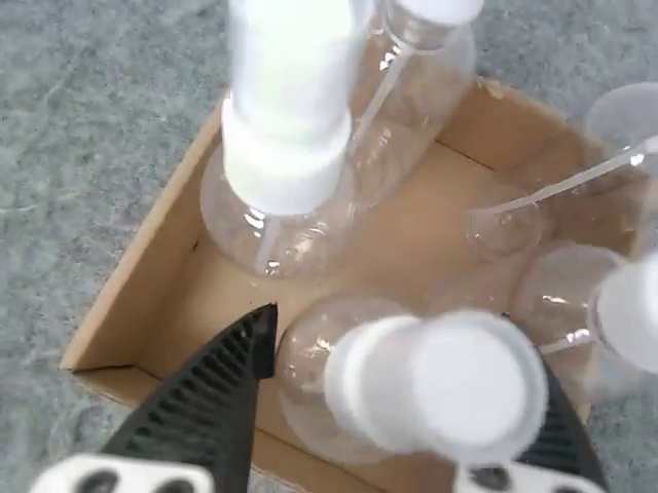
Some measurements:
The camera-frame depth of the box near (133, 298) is 15.7 centimeters.
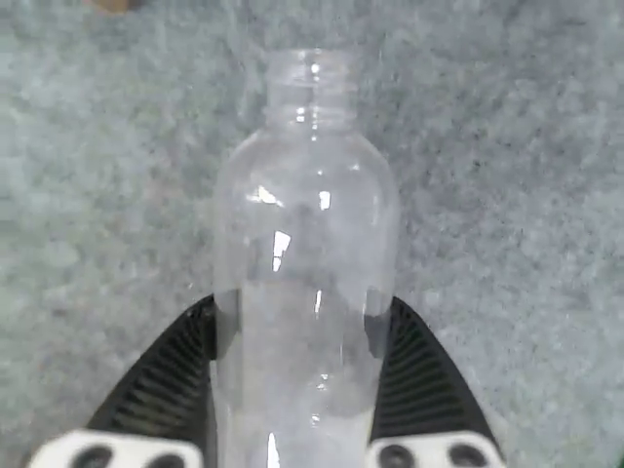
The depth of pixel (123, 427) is 7.9 centimeters.
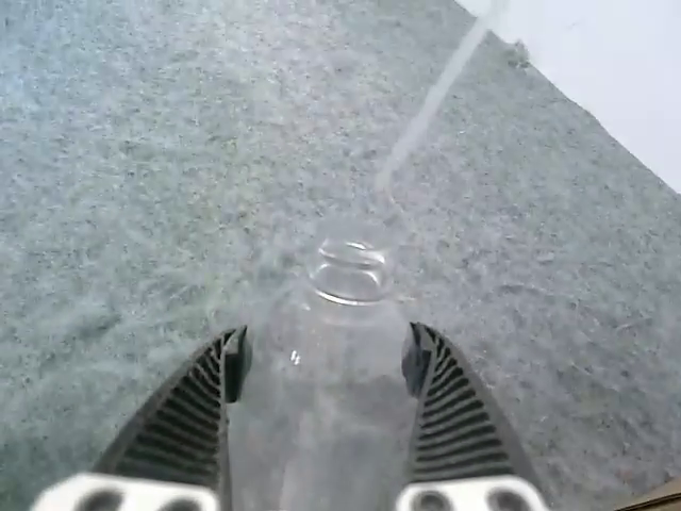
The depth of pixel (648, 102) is 40.6 centimeters.
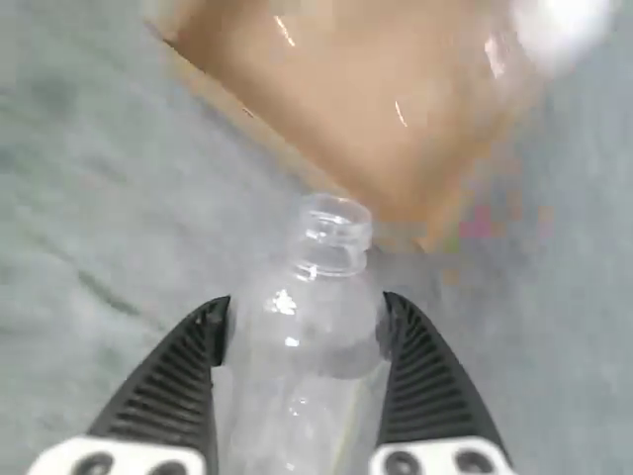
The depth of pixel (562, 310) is 27.9 centimeters.
